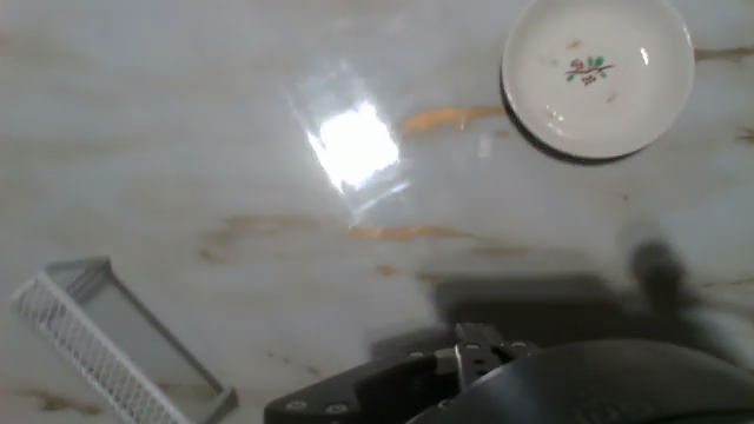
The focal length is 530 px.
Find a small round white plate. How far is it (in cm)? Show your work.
Location: (597, 57)
Edges: (503, 79), (693, 79)
Span in the image = 693 − 503 = 190 px
Physical span ≈ 10.4 cm
Distance = focal length × physical span ÷ span in the image = 530 × 10.4 ÷ 190 = 29.0 cm
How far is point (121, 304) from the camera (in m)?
0.320
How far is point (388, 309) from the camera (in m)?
0.316
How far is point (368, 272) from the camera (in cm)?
31.6
